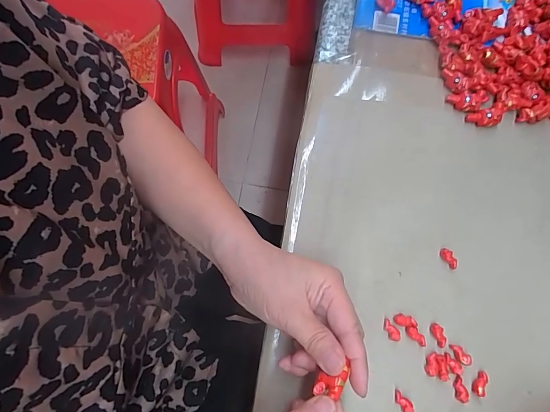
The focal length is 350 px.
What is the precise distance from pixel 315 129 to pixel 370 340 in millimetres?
195

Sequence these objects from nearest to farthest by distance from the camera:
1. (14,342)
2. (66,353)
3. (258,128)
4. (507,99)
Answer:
1. (14,342)
2. (66,353)
3. (507,99)
4. (258,128)

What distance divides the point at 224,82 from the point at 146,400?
43.70 inches

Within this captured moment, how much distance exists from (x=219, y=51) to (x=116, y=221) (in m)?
1.09

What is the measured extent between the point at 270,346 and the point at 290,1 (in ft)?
3.23

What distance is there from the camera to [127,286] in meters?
0.25

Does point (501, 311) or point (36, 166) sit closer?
point (36, 166)

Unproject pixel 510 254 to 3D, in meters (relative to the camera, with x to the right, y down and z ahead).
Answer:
(0.210, 0.043, 0.313)

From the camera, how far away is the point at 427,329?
29.0cm

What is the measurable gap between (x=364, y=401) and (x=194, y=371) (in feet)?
0.67

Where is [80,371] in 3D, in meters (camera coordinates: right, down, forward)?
(-0.115, 0.098, 0.206)

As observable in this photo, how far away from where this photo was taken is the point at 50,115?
0.21 metres

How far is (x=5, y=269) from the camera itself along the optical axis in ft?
0.60

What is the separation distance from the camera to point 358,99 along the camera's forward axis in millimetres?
341

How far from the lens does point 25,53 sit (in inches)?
7.44

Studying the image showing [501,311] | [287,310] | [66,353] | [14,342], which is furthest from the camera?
[501,311]

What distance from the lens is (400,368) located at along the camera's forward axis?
0.925 ft

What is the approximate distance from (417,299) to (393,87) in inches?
7.90

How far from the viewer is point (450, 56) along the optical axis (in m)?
0.34

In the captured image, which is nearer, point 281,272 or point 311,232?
point 281,272

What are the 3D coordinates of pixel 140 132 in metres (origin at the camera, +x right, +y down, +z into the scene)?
(-0.120, -0.065, 0.311)

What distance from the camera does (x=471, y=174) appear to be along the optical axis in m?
0.33

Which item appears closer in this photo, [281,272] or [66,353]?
[66,353]
